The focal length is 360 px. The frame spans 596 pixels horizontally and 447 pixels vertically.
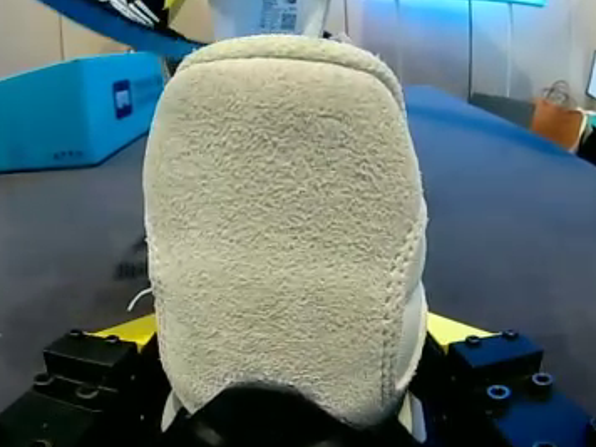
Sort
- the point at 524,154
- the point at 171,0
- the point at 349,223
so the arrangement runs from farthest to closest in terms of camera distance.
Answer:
the point at 524,154 → the point at 171,0 → the point at 349,223

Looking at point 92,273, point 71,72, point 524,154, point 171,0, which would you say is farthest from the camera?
point 524,154

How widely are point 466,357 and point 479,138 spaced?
460 mm

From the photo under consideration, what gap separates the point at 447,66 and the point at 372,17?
0.566m

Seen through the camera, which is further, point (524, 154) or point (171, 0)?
point (524, 154)

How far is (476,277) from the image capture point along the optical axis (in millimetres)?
186

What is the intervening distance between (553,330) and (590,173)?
29.9cm

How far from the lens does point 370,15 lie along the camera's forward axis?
6.275 ft

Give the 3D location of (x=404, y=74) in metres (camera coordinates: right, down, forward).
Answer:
(0.675, -0.921, 2.012)

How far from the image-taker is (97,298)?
0.587 ft

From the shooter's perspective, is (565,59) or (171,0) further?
(565,59)

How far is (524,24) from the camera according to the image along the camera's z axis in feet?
5.395

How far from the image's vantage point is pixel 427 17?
1.792 meters

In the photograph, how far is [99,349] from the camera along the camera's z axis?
0.227 feet

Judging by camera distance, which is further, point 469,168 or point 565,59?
point 565,59

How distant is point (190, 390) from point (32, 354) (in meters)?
0.135

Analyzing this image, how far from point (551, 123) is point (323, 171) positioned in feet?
6.173

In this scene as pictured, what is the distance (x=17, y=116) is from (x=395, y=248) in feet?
1.721

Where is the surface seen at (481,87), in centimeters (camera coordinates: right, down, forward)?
(114.2, -80.5, 186.1)

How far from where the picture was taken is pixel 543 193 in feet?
0.911

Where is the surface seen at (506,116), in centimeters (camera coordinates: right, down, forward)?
(91.7, -44.1, 130.6)

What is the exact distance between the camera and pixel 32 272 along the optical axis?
19.5 cm

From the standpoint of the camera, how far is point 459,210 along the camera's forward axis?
0.261 metres
